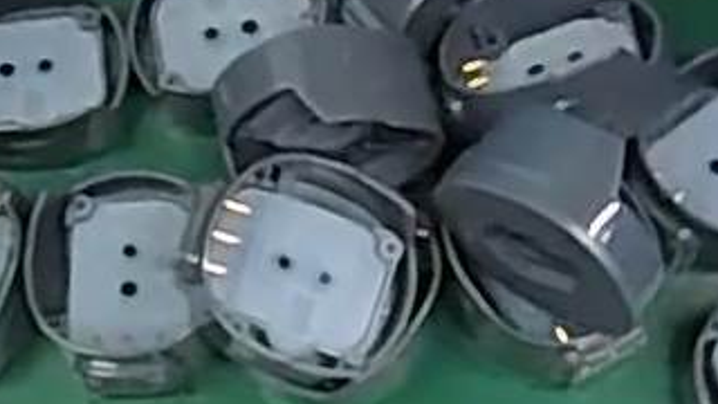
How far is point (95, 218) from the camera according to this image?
0.19m

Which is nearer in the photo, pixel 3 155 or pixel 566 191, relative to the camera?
pixel 566 191

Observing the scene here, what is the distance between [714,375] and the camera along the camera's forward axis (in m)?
0.18

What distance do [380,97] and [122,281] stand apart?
41 mm

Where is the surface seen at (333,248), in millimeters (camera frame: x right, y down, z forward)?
(-3, 6, 177)

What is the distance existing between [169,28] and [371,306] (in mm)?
52

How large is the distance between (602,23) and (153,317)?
0.07m

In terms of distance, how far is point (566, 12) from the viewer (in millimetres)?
196

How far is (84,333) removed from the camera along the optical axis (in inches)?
7.22

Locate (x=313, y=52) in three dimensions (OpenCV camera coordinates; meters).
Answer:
(-0.006, -0.018, 0.178)

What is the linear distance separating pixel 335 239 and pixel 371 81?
2.0 centimetres

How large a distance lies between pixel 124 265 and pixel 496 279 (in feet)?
0.16

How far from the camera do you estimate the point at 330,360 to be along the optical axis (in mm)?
176

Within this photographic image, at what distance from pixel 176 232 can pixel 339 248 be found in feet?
0.08

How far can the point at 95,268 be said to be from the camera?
7.40 inches

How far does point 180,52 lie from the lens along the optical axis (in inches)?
7.89

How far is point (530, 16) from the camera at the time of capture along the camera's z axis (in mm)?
198

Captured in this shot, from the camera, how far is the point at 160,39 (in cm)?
20.1

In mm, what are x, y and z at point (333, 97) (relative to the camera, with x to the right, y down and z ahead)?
(-3, -13, 175)
